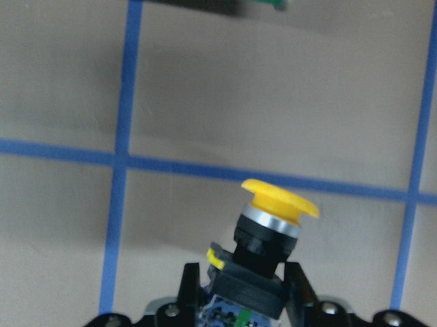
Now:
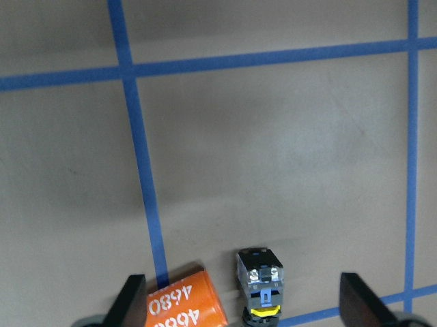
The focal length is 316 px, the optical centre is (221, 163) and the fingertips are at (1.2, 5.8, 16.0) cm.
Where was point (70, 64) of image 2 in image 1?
[66, 141]
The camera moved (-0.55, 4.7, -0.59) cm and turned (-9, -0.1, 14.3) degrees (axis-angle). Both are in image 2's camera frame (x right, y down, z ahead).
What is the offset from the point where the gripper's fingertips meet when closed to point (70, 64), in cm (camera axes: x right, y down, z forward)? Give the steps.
Match in image 1: (66, 141)
Lens distortion: small
With the camera's turn undone = (66, 141) rotated by (9, 0.1, -14.3) degrees = (58, 131)
Disparity in y = 131 − 64 = 67 px
Pixels from centre = 131 − 163 = -32 px
Depth = (focal length × move down − pixels from centre × move ahead) ÷ disparity = (316 × 4.7 − (-32) × (-0.59)) ÷ 67 = (1485.2 − 18.88) ÷ 67 = 1466.32 ÷ 67 = 21.9 cm
Right of the camera = (x − centre x) × depth ÷ focal length = (70 − 221) × 21.9 ÷ 316 = -10.5 cm
Down from the camera = (y − centre y) × depth ÷ focal length = (64 − 163) × 21.9 ÷ 316 = -6.9 cm
Offset = (right, down, depth) − fingertips = (-10.5, -6.9, 21.9) − (1.2, 5.8, 16.0) = (-11.7, -12.7, 5.9) cm
Between the fingers? no
